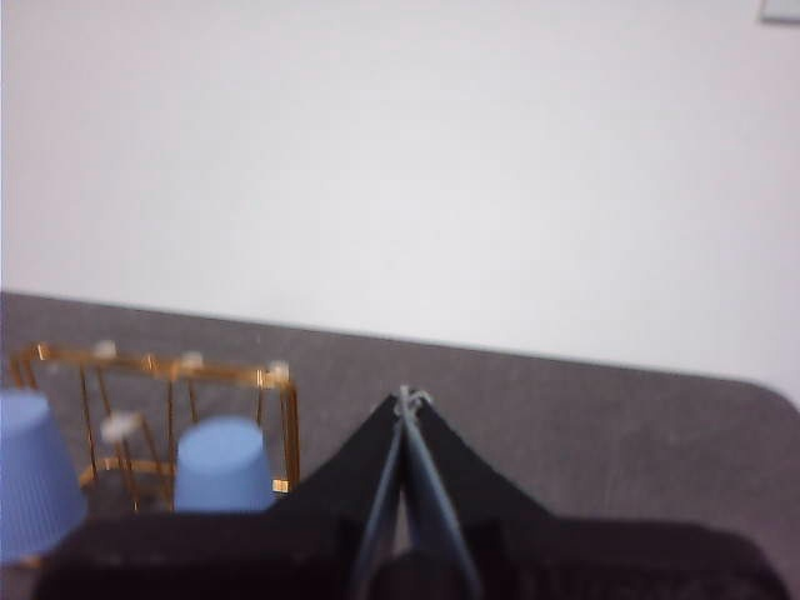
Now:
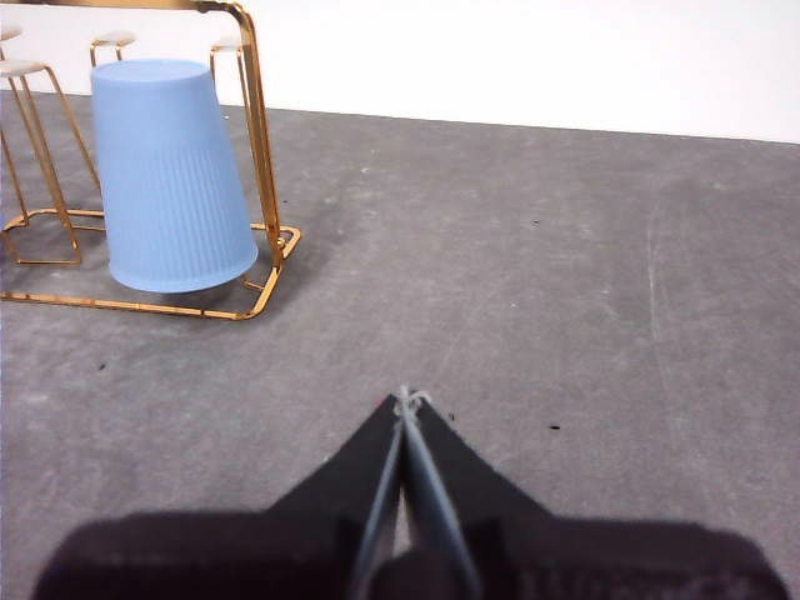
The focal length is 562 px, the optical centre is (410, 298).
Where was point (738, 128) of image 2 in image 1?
[697, 365]
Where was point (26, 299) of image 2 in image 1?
hidden
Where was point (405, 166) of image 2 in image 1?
hidden
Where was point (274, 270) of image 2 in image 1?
hidden
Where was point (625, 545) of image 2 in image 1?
on the gripper
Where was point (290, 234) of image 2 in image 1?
hidden
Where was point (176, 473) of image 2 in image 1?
out of view
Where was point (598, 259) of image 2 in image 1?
hidden
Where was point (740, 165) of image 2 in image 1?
[696, 410]
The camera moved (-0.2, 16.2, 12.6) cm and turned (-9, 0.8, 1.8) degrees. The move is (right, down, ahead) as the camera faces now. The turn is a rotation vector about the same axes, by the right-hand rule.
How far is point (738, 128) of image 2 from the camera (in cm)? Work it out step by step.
In image 1: (697, 365)
Lens distortion: small
Corrected for the turn = (697, 365) rotated by (9, -0.8, -1.8) degrees = (686, 267)
Parallax in y = 267 − 128 = 139 px
Pixels from centre = 267 − 298 = -31 px
Depth = (focal length × move down − pixels from centre × move ahead) / parallax = (562 × 16.2 − (-31) × 12.6) / 139 = (9104.4 − (-390.6)) / 139 = 9495 / 139 = 68.3 cm
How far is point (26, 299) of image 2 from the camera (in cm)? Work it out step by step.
In image 1: hidden, so can't triangulate
Depth by eye ≈ 36.4 cm
